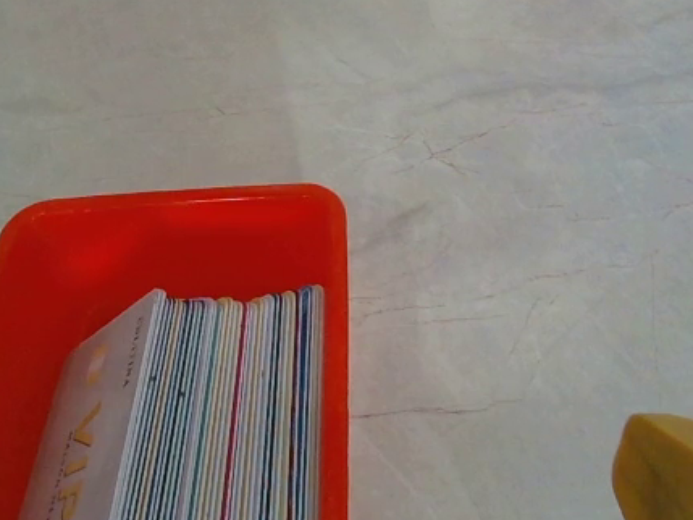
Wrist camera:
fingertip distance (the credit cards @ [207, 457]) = 4.2 cm
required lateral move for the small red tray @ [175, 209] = left
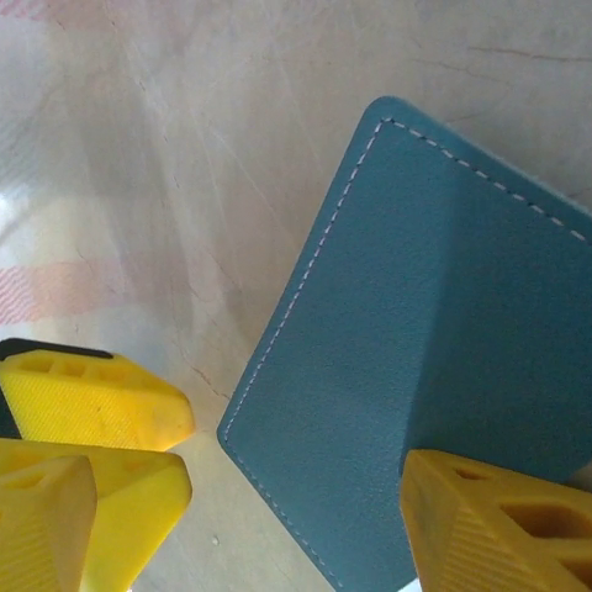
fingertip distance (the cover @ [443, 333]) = 4.5 cm
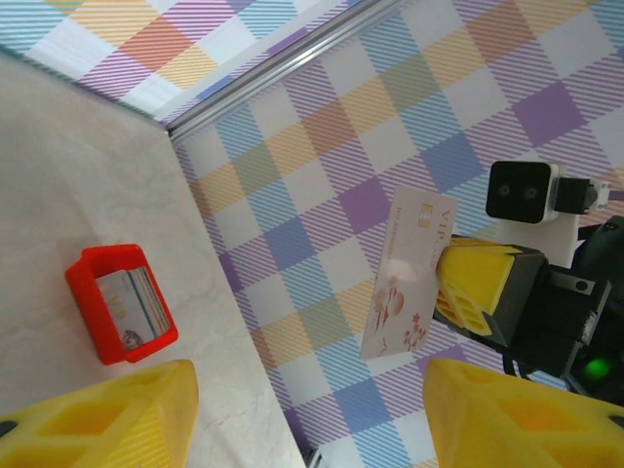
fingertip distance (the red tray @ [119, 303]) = 39.7 cm
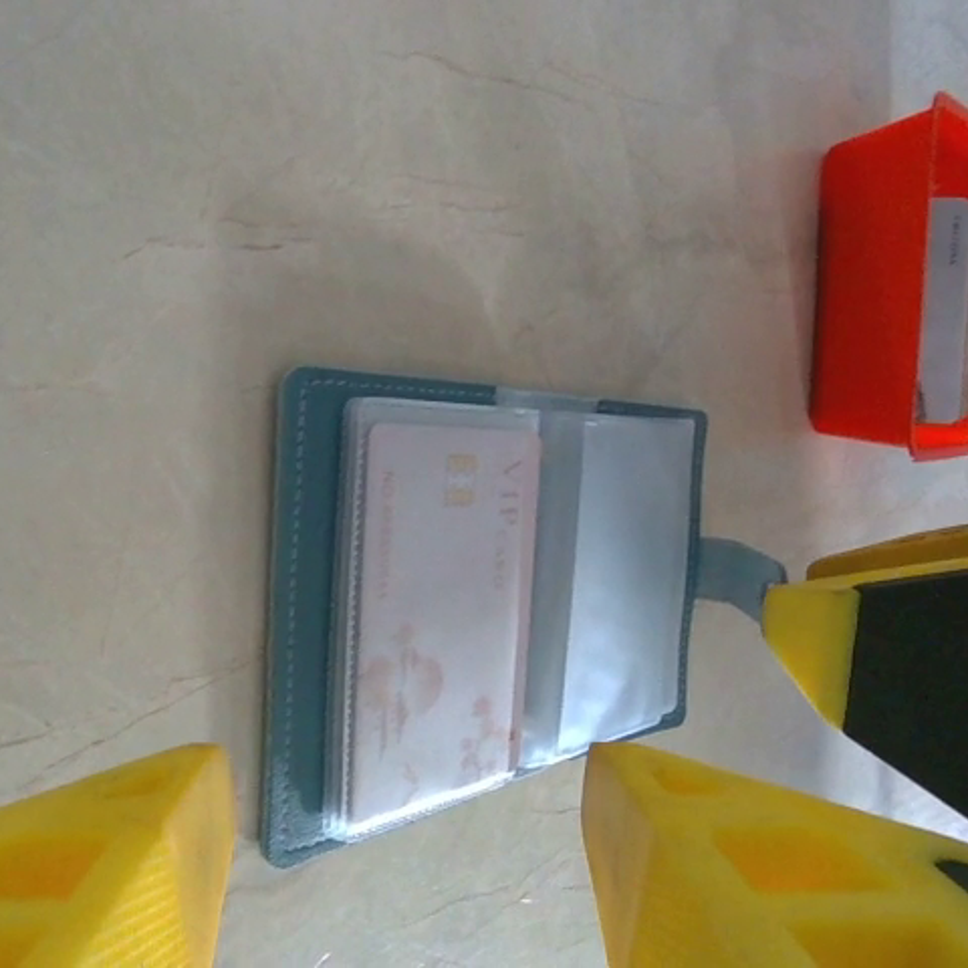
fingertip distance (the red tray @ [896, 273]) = 28.8 cm
